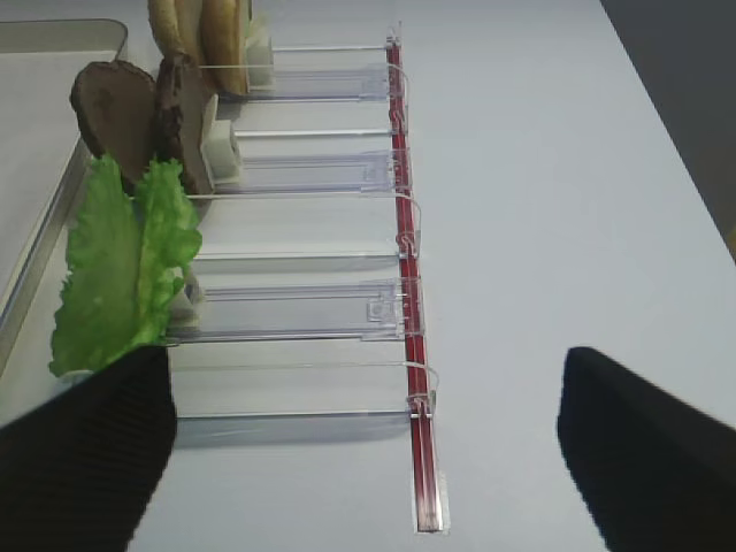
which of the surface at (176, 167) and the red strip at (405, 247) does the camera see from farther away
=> the red strip at (405, 247)
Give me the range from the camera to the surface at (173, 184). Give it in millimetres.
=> roughly 266 millimeters
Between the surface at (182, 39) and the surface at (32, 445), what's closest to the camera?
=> the surface at (32, 445)
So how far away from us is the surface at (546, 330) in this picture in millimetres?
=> roughly 325 millimeters
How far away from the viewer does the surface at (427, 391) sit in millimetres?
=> roughly 297 millimeters
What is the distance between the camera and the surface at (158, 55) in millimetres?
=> roughly 488 millimeters
